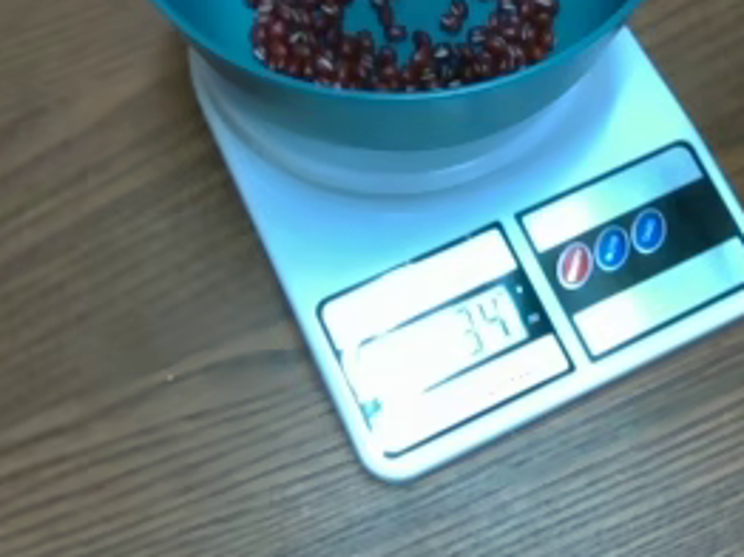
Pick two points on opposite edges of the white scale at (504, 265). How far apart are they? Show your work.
Real size ≈ 15.0 cm
Edges: (279, 278), (671, 97)
Size in the image = √((671 − 279)² + (278 − 97)²) = 432 px
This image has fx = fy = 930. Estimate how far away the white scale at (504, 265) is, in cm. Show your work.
Depth = focal length × real size / size in the image = 930 × 15.0 / 432 = 32.3 cm
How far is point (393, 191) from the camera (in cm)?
30.3
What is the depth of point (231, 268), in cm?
32.5
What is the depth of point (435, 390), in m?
0.292
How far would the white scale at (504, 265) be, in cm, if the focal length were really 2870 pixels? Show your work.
Depth = focal length × real size / size in the image = 2870 × 15.0 / 432 = 99.7 cm
